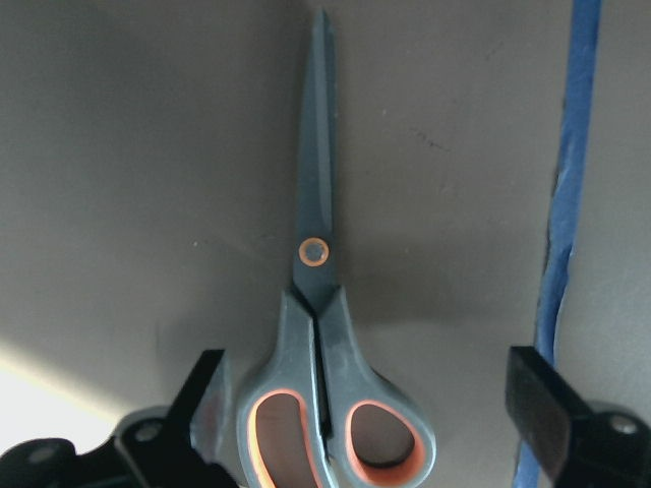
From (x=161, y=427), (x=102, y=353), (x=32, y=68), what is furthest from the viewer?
(x=102, y=353)

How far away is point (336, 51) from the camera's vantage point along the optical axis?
0.16 meters

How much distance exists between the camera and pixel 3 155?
0.543ft

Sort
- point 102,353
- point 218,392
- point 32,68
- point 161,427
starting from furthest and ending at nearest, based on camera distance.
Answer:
point 102,353
point 32,68
point 218,392
point 161,427

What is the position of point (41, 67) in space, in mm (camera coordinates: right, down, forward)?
(-98, -59, 159)

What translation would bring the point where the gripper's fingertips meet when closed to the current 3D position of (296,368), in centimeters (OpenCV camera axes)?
(-2.5, 0.8, 1.9)

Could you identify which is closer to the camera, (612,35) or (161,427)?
(161,427)

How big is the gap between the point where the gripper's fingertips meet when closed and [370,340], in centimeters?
3.0

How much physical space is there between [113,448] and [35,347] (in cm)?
11.5

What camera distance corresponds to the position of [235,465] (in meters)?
0.20

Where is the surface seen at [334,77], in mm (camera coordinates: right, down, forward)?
(0, -57, 163)

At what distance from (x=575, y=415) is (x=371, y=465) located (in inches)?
4.53

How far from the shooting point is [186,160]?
0.552 feet

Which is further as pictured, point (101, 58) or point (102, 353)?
point (102, 353)

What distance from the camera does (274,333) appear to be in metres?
0.19

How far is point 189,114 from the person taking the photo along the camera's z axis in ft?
0.54

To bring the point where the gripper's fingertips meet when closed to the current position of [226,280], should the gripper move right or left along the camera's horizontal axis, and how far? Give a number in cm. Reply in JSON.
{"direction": "left", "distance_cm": 5.2}

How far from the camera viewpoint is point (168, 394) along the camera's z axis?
19.2 centimetres

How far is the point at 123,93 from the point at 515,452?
21.1 cm

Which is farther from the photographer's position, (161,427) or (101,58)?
(101,58)

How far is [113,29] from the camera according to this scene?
157 mm

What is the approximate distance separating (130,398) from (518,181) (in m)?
0.17

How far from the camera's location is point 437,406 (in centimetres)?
19.7

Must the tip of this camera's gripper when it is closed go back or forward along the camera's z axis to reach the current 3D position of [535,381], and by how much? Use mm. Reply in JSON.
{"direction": "back", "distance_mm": 37}

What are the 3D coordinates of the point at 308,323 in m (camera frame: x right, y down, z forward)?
(-0.009, 0.030, 0.175)

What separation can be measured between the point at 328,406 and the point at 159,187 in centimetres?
10.5
